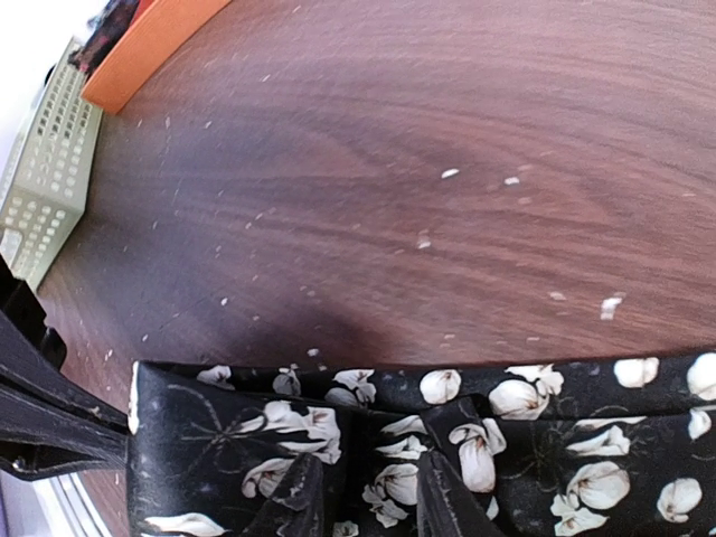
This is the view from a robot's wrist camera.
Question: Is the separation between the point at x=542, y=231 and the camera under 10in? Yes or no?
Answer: yes

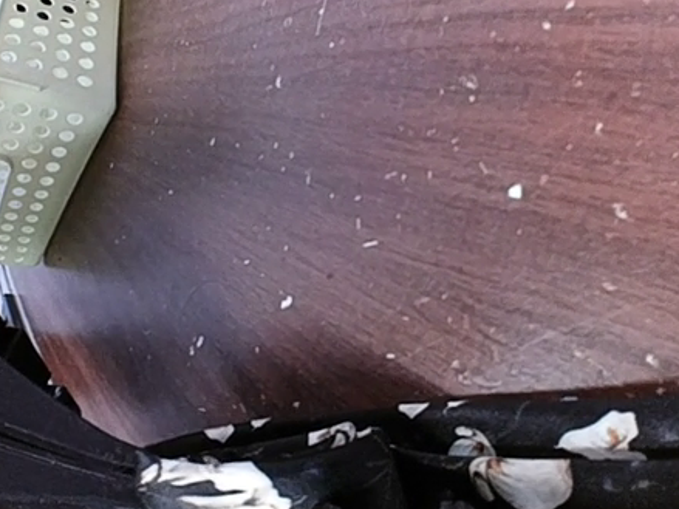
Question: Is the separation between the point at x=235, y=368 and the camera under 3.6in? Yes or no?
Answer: no

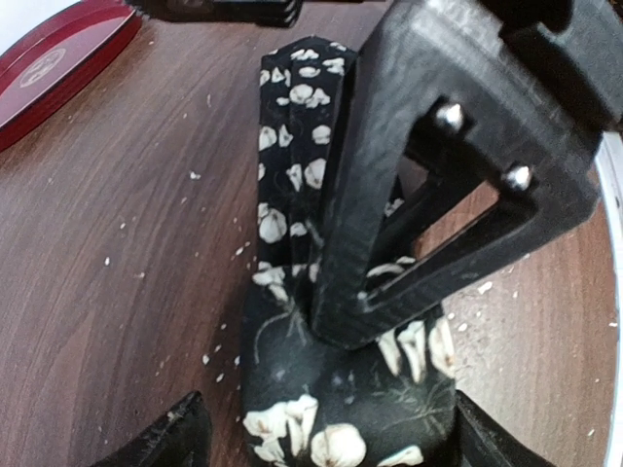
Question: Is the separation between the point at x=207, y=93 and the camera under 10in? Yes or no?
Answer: yes

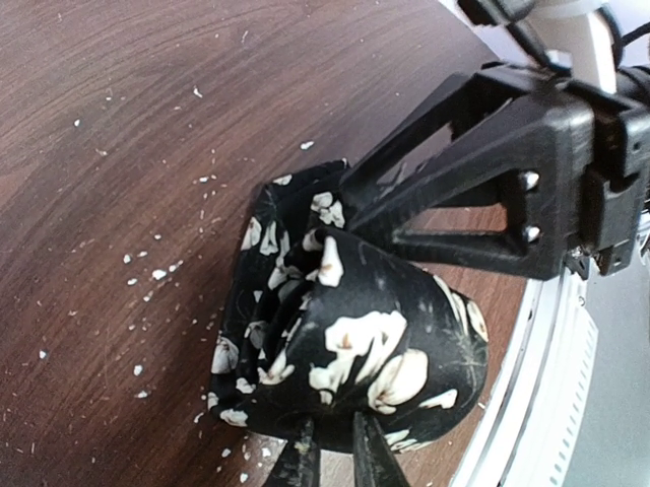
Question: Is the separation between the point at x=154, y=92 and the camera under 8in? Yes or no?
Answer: yes

